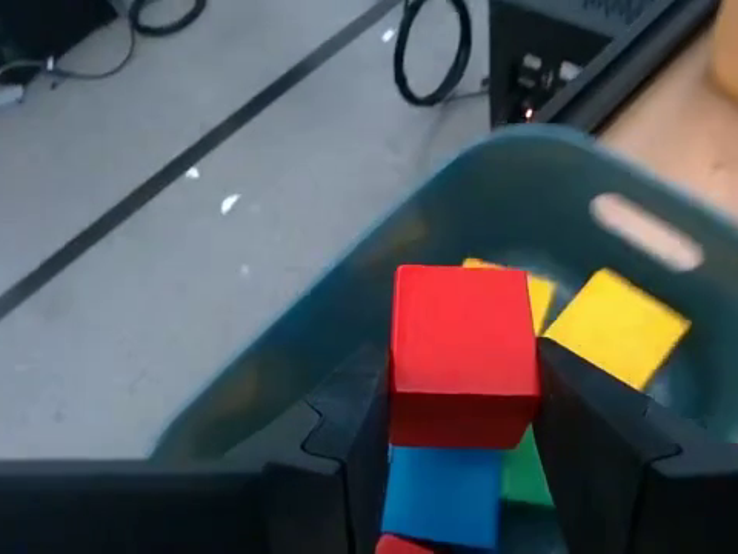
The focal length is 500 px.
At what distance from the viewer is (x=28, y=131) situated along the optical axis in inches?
62.94

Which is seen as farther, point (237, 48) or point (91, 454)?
point (237, 48)

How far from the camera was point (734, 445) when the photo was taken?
0.188 ft

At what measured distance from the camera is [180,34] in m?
1.681

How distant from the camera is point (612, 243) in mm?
147

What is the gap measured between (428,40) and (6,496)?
1.517 m

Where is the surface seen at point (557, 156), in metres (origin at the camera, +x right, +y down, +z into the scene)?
(0.054, -0.034, 0.138)

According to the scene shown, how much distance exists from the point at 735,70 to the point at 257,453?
23.0 cm

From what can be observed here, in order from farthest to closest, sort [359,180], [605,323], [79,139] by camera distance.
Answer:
[79,139]
[359,180]
[605,323]

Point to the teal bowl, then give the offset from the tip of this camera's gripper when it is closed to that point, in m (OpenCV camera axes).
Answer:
[717, 308], offset (0.076, -0.012, 0.020)

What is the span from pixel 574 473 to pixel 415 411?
0.104ft

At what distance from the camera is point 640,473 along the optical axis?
58mm

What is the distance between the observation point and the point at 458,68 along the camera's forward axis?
125.6cm

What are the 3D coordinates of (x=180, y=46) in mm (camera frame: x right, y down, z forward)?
(-599, -735, 1648)

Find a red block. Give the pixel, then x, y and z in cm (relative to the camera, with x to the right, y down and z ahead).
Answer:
(465, 354), at (1.9, 1.5, 9.5)

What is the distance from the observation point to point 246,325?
1125 millimetres

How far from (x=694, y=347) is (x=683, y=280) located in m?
0.022

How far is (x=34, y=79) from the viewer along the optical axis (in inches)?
67.54

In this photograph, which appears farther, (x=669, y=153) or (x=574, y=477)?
(x=669, y=153)
